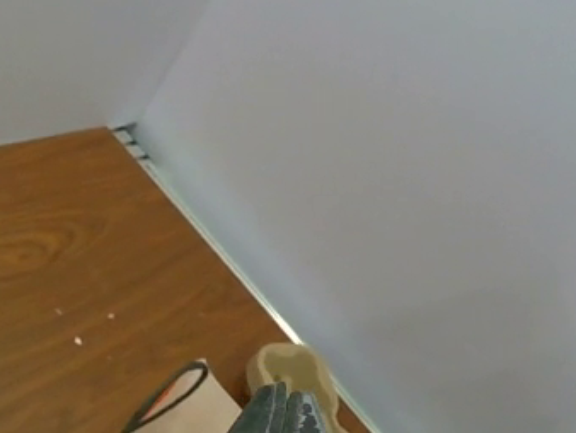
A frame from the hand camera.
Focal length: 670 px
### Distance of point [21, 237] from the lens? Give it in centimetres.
Looks like 76.9 cm.

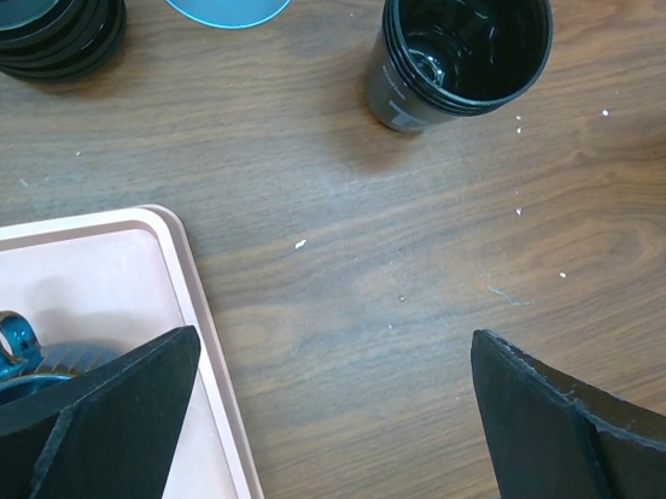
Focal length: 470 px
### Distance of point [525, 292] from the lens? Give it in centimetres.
Looks like 36.5 cm.

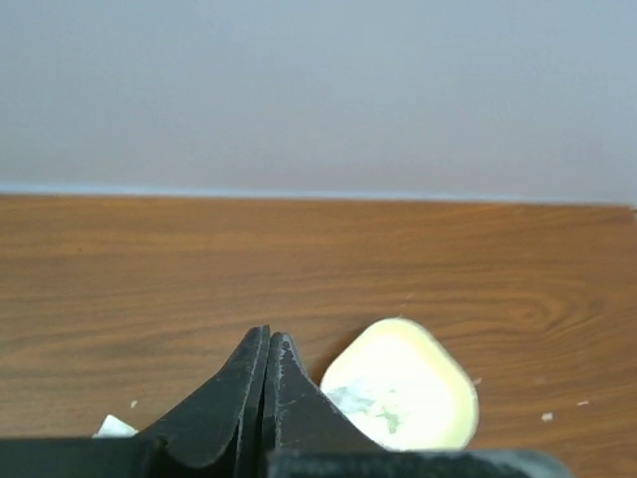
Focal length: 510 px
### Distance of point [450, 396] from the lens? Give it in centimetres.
Looks like 51.1 cm.

